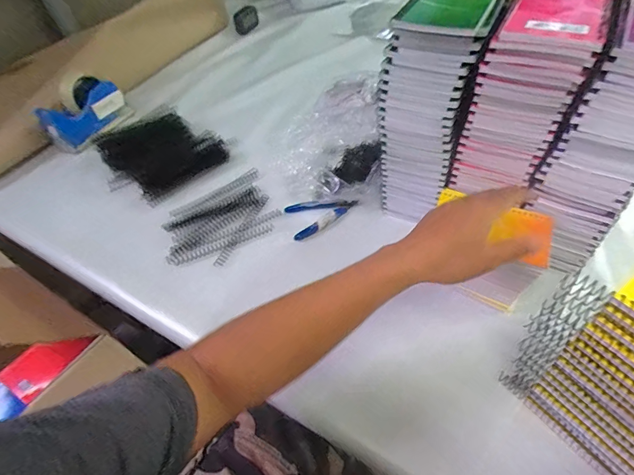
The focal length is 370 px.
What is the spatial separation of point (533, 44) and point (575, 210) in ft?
0.643

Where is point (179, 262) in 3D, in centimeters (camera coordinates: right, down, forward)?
(-19.9, 3.6, 56.1)

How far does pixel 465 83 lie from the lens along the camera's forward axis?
370 mm

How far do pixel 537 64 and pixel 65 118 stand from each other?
0.793 m

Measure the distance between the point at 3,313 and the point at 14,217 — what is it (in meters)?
0.182

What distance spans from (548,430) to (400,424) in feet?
0.475

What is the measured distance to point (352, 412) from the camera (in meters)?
0.385

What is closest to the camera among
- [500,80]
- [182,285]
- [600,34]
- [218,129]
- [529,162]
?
[600,34]

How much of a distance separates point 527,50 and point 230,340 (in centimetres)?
36.6

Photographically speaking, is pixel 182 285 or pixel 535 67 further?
pixel 182 285

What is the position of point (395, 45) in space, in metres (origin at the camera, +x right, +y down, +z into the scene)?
(0.084, -0.203, 0.387)

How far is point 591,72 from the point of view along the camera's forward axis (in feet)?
1.003

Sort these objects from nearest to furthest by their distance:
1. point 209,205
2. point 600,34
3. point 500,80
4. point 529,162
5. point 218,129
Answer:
point 600,34, point 500,80, point 529,162, point 209,205, point 218,129

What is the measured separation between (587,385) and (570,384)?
2.1 centimetres

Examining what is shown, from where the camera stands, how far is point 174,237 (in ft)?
1.940

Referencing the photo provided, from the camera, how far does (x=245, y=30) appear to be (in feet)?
3.515

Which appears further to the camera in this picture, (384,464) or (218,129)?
(218,129)

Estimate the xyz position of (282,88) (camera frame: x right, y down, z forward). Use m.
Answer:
(-0.072, -0.322, 0.815)

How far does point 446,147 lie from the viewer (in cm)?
43.5

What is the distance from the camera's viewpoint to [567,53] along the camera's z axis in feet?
0.993

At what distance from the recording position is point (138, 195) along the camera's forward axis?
2.097 ft

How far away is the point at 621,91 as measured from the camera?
0.992 feet

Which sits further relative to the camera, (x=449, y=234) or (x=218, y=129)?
(x=218, y=129)
